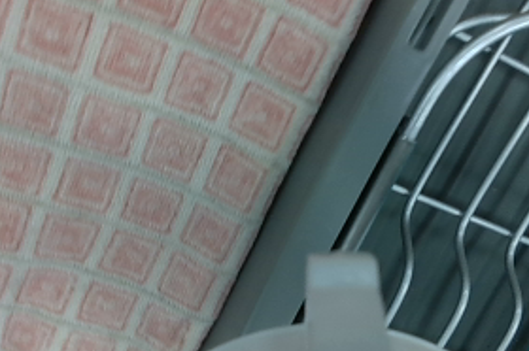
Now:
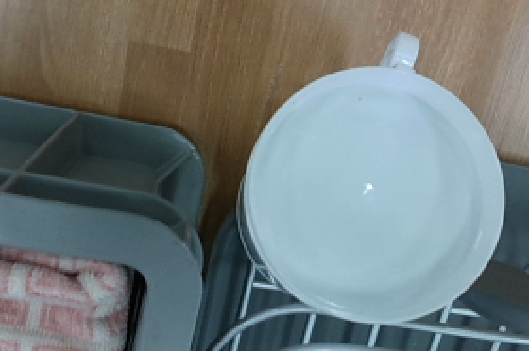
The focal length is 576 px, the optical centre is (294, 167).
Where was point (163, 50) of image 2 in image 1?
out of view
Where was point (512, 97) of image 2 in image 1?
out of view
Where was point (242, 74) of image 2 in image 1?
out of view
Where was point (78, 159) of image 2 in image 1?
out of view
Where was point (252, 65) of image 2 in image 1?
out of view
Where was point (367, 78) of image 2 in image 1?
out of view
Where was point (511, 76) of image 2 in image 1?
out of view
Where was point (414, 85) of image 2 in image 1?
out of view
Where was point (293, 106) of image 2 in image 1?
out of view
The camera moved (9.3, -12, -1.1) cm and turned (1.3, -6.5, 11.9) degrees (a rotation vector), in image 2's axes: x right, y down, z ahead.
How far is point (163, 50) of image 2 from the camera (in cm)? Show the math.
Match in image 1: out of view, so can't triangulate
Depth ≈ 26.1 cm
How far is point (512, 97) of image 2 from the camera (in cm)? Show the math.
Match in image 1: out of view, so can't triangulate
Depth ≈ 29.1 cm
